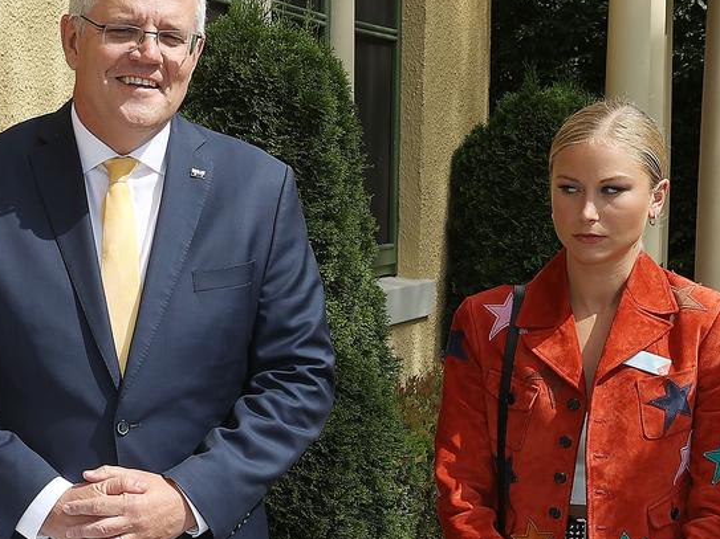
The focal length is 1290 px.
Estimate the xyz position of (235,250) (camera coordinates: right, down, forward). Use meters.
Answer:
(-0.24, -0.04, 2.47)

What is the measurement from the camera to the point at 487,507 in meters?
2.68

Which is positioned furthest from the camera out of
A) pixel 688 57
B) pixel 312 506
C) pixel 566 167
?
pixel 688 57

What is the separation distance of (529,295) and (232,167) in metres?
0.70

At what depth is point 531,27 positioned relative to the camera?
15967 mm

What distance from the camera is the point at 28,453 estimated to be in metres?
2.30

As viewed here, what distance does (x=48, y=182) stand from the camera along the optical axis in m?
2.46

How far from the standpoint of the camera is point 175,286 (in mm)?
2423

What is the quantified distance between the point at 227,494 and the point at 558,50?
1419 cm

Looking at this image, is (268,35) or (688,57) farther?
(688,57)

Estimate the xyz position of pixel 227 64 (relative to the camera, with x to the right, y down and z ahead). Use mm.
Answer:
(-444, -687, 4307)

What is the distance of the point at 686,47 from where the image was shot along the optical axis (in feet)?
52.6

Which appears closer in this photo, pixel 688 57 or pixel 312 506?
pixel 312 506

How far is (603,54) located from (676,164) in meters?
1.71

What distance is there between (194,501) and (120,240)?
51 centimetres

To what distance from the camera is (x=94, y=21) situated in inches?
94.6

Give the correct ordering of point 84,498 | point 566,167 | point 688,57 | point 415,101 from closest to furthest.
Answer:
point 84,498
point 566,167
point 415,101
point 688,57

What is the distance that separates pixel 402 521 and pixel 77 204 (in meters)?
2.42

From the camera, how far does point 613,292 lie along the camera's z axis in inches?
108

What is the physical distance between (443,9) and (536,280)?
17.9 ft

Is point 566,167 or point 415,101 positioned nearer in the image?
point 566,167

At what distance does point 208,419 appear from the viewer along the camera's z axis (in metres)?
2.45

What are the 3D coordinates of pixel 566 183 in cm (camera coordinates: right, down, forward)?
(43, -18, 267)
